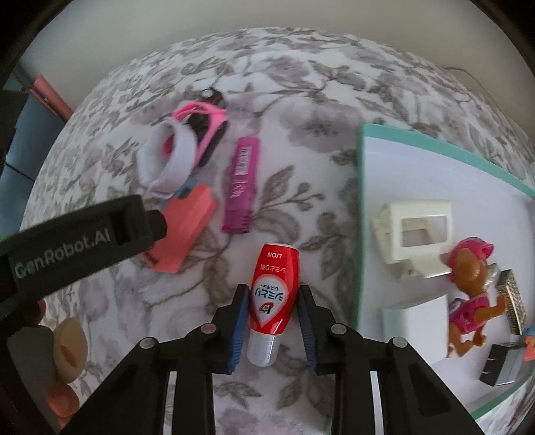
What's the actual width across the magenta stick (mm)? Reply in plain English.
Measured across, the magenta stick comes to 21 mm.
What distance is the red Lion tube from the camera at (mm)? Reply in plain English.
The red Lion tube sits 108 mm from the camera.
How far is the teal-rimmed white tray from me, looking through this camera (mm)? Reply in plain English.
The estimated depth of the teal-rimmed white tray from the camera is 105 mm.
